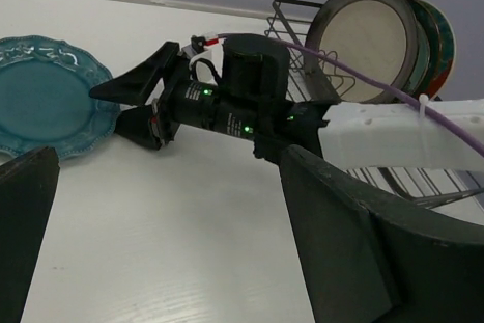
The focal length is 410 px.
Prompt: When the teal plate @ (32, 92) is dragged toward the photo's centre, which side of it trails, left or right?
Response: left

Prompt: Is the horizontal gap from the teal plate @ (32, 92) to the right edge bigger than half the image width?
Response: yes

